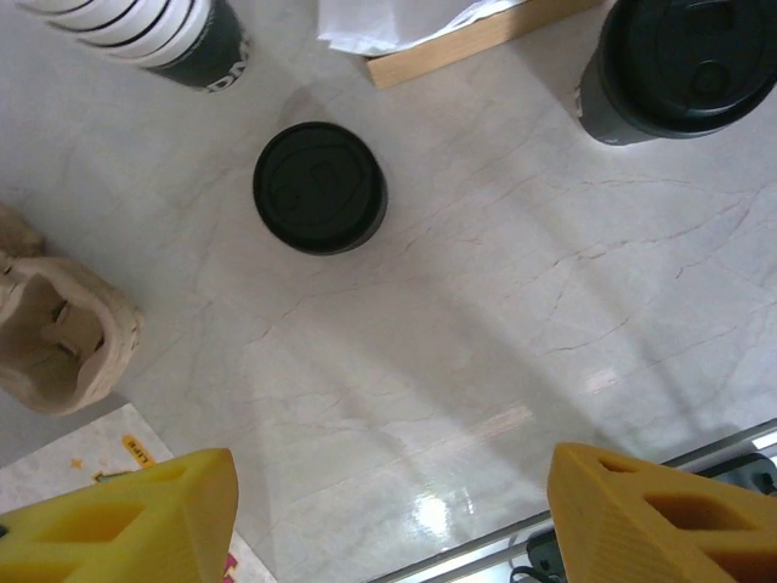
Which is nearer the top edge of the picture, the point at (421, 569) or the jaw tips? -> the jaw tips
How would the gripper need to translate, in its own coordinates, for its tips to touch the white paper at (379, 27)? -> left by 0.5 centimeters; up by 9.1 centimeters; forward by 26.8 centimeters
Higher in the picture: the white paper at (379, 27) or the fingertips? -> the white paper at (379, 27)
